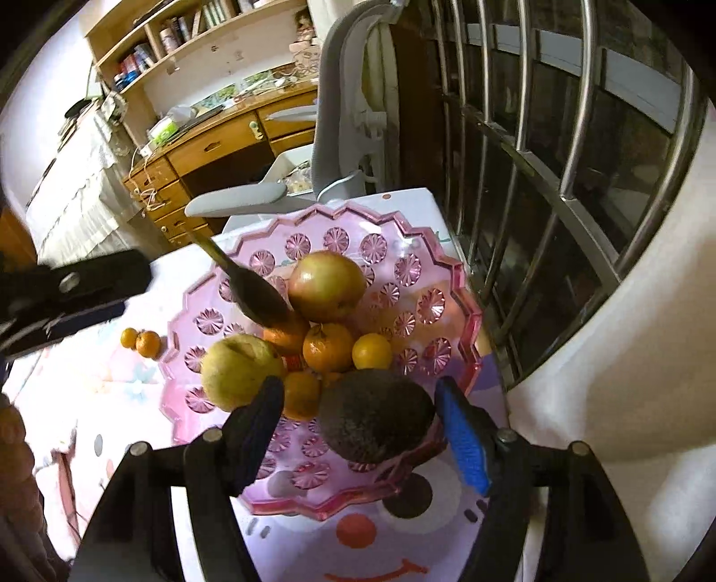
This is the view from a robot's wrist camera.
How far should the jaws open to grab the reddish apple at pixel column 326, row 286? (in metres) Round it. I'd say 0.06 m.
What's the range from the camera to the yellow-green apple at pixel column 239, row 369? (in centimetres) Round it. 18 cm from the camera.
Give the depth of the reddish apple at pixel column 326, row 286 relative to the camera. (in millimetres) The depth is 209 mm.
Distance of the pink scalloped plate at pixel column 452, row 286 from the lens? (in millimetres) 191 mm, roughly.
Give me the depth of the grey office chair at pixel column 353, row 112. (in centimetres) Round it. It's 43 cm away.
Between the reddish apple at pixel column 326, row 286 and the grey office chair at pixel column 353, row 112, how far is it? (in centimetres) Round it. Looks like 42 cm.
